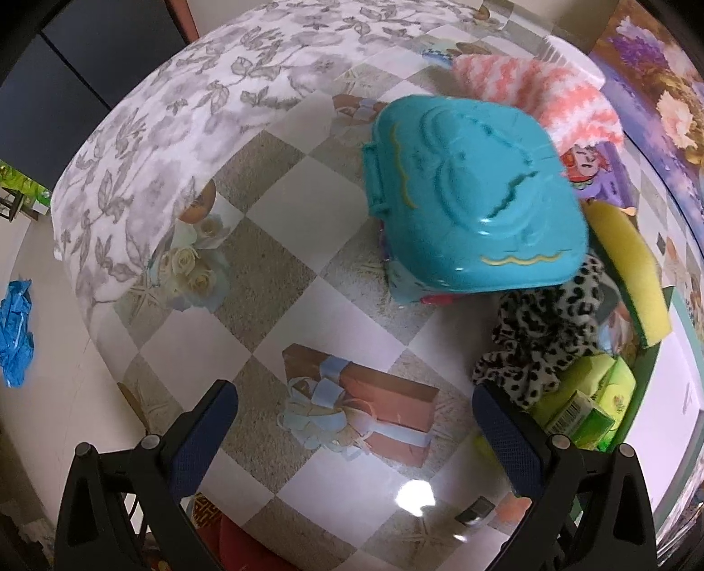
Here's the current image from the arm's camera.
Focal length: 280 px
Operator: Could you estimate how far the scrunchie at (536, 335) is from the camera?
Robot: 114 mm
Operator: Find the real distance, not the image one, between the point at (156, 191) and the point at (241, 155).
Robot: 85 mm
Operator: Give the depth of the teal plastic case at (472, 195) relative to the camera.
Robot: 77 mm
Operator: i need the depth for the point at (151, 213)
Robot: 182 mm
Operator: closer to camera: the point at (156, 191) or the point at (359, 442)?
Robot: the point at (359, 442)
